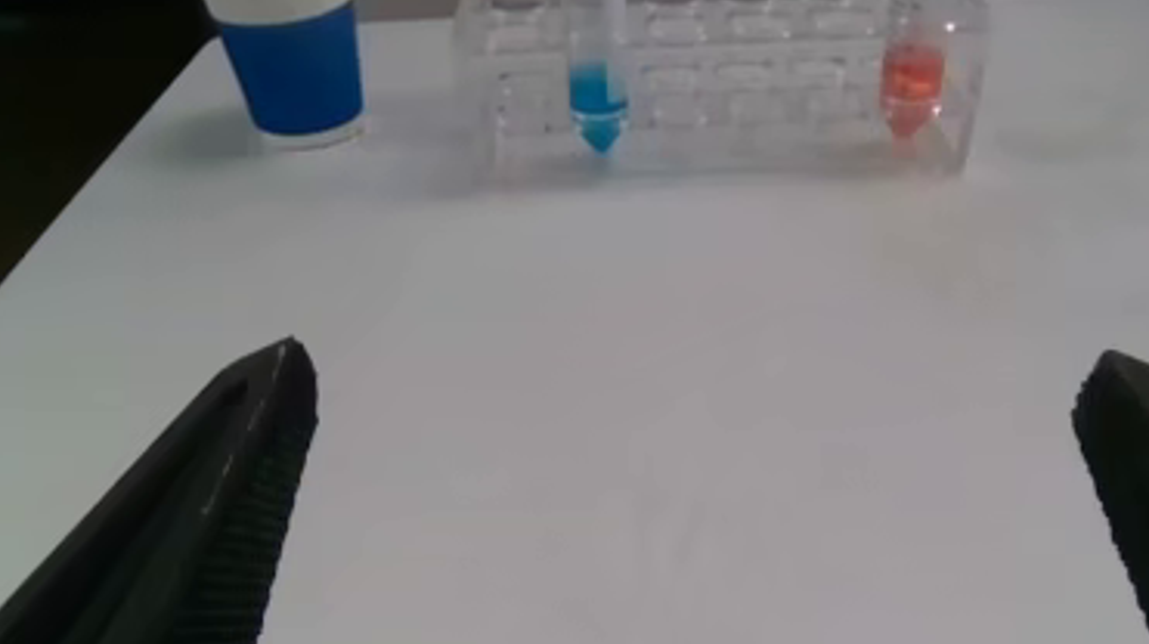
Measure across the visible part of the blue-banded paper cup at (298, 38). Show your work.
Actual size ≈ 6.2 cm
Edge pixels: (223, 44), (353, 34)
Apparent size = √((353 − 223)² + (44 − 34)²) = 130 px
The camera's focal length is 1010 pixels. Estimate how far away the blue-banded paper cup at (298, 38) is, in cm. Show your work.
Depth = focal length × actual size ÷ apparent size = 1010 × 6.2 ÷ 130 = 48.2 cm
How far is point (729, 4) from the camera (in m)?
0.469
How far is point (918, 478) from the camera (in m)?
0.317
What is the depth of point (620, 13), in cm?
44.6
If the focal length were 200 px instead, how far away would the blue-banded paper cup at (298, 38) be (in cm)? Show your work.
Depth = focal length × actual size ÷ apparent size = 200 × 6.2 ÷ 130 = 9.5 cm
